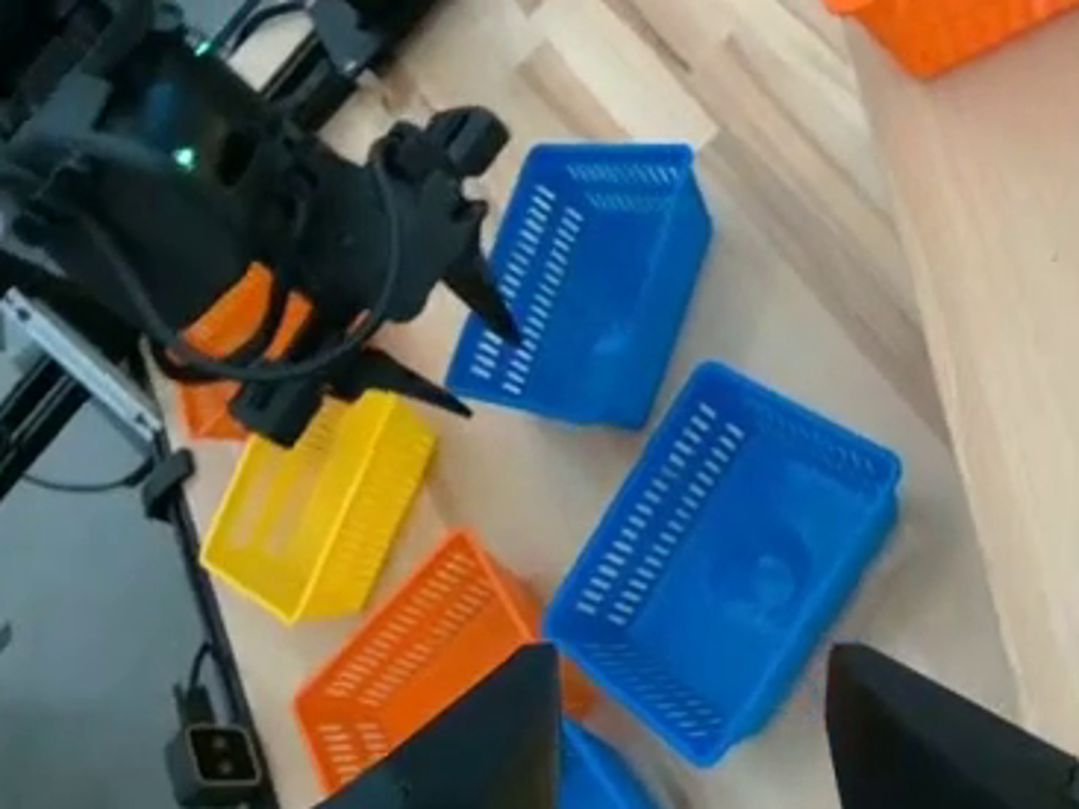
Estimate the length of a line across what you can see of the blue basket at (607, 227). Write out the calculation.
Physical size ≈ 15.7 cm
Edges: (541, 414), (637, 145)
Apparent size = √((637 - 541)² + (414 - 145)²) = 286 px
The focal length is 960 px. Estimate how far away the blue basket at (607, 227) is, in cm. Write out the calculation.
Distance from the camera = focal length · physical size / apparent size = 960 · 15.7 / 286 = 52.7 cm
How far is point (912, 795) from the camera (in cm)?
8.3
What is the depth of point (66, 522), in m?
2.333
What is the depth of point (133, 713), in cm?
199.8
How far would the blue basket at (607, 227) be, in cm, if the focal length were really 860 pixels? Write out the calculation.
Distance from the camera = focal length · physical size / apparent size = 860 · 15.7 / 286 = 47.2 cm
